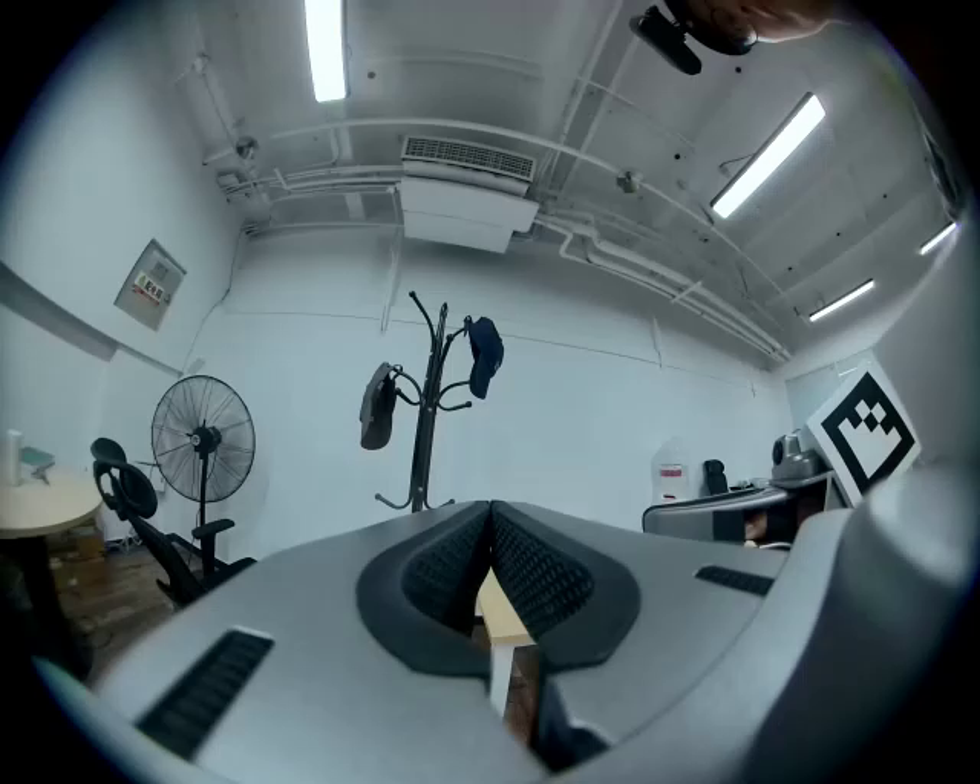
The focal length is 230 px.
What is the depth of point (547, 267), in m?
2.140
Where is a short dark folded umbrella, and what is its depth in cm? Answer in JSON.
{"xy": [378, 408], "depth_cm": 81.7}
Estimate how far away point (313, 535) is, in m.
1.199
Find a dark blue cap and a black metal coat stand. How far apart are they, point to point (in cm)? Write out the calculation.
Dark blue cap: at (483, 354), depth ~ 73.9 cm
Black metal coat stand: at (426, 446), depth ~ 71.7 cm
Difference in the image plane ~ 34.8 cm
Depth difference = 73.9 - 71.7 = 2.2 cm
Total distance = sqrt(difference in the image plane**2 + depth difference**2) = sqrt(34.8**2 + 2.2**2) = 34.9 cm
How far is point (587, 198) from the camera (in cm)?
171.0
